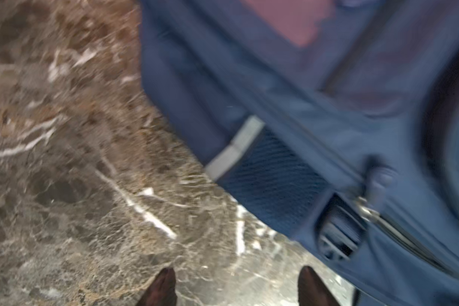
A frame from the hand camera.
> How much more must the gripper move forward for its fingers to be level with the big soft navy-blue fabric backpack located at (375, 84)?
Estimated 0.08 metres.
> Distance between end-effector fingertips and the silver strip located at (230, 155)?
Estimated at 0.09 metres.
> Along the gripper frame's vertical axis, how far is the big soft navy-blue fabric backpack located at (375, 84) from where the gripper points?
It's 0.05 metres up in the gripper's frame.
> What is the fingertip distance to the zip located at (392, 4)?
approx 0.17 metres
